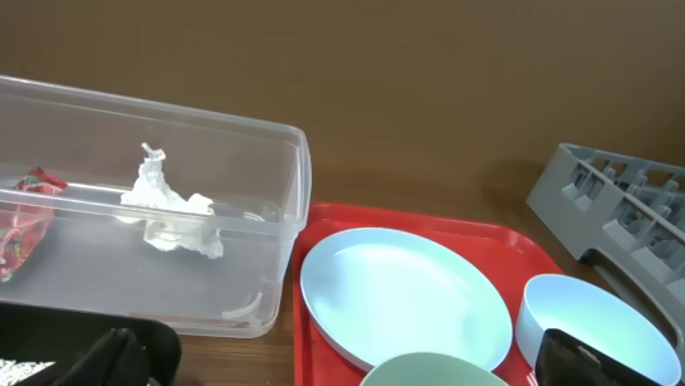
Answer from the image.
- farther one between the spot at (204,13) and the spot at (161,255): spot at (204,13)
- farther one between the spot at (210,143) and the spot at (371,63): spot at (371,63)
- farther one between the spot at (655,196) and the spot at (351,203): spot at (655,196)
